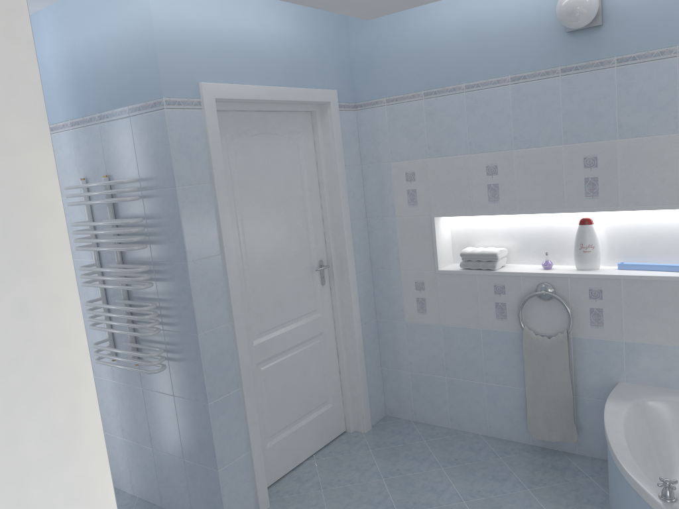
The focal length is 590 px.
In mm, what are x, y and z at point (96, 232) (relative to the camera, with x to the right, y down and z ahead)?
(-1133, -104, 2742)

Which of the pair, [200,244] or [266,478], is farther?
[266,478]

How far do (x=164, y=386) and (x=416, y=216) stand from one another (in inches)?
67.1

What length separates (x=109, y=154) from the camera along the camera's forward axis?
9.18 feet

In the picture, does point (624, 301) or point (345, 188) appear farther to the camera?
point (345, 188)

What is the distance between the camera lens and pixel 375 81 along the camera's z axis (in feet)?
11.5

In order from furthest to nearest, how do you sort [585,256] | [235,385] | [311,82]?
[311,82], [585,256], [235,385]

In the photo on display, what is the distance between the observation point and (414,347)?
3699mm

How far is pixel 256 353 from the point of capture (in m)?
3.11

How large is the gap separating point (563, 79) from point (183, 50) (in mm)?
1813

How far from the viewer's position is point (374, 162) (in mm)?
3618

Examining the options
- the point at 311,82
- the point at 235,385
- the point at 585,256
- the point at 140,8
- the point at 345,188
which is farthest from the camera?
the point at 345,188

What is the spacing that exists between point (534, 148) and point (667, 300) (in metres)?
0.97

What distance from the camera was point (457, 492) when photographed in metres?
2.97

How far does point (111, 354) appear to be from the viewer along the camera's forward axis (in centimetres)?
307

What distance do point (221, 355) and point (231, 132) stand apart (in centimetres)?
111

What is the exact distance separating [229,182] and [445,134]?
4.08 feet

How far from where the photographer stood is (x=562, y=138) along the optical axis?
9.65 ft

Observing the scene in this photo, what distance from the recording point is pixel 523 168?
308 centimetres

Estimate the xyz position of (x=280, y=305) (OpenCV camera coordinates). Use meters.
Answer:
(-0.33, 0.28, 3.26)

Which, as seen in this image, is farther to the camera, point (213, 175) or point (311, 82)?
point (311, 82)

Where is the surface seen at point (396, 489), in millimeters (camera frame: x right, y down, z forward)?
(294, 1220, 3051)

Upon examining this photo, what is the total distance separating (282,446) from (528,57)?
8.02 ft
